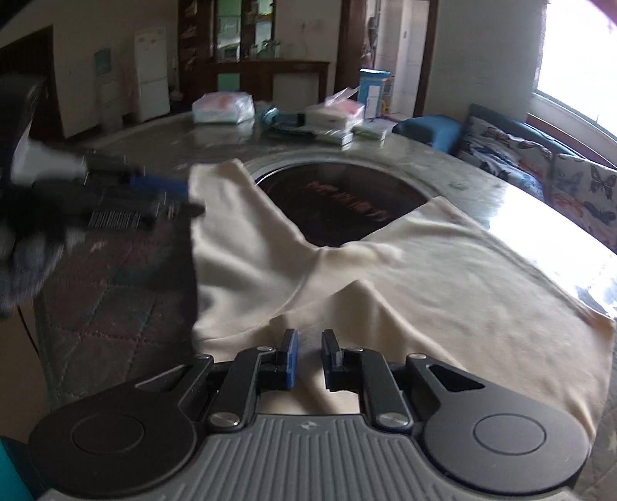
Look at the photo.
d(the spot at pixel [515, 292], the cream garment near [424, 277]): 101 millimetres.
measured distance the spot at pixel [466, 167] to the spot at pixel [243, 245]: 460 millimetres.
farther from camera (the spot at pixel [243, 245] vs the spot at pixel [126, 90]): The spot at pixel [126, 90].
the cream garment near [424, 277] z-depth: 232 millimetres.
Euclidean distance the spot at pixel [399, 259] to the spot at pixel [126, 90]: 4724 millimetres.
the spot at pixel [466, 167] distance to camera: 471 millimetres.
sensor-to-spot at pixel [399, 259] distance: 249 millimetres.
